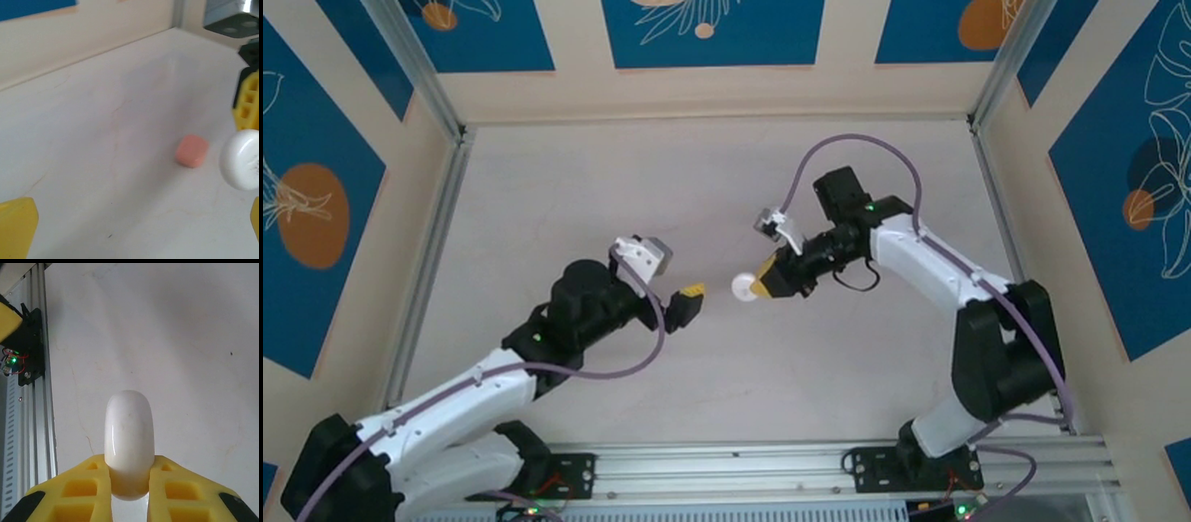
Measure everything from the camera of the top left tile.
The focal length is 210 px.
Seen from the camera, the case at (245,159) lies at a depth of 15 cm.
The straight-line distance between the surface at (22,202) and the case at (245,159) is 14 cm.
The depth of the surface at (218,218) is 28 cm.
In this photo, of the surface at (145,86) and the surface at (7,162), the more distant one is the surface at (145,86).
